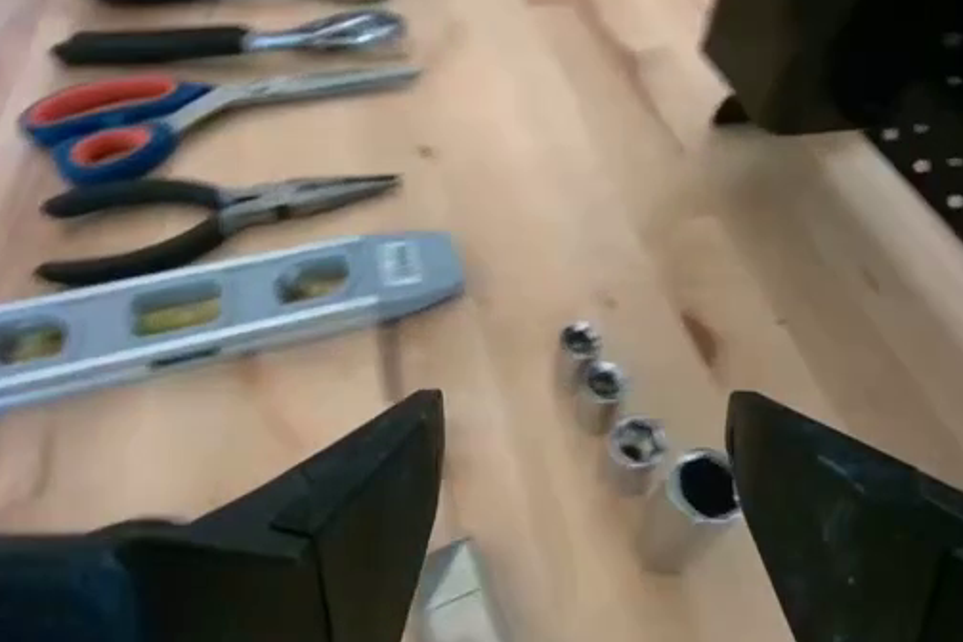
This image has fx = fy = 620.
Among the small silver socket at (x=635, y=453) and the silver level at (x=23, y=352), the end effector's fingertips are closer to the small silver socket.
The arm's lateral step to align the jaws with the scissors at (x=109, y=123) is 229 millimeters left.
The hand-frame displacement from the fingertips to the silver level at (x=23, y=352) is 201 millimeters left, 41 millimeters down and 113 millimeters forward.
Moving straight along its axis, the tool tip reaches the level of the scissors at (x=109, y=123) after 233 millimeters.
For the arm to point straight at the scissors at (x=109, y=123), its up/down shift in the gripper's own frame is 33 millimeters up.
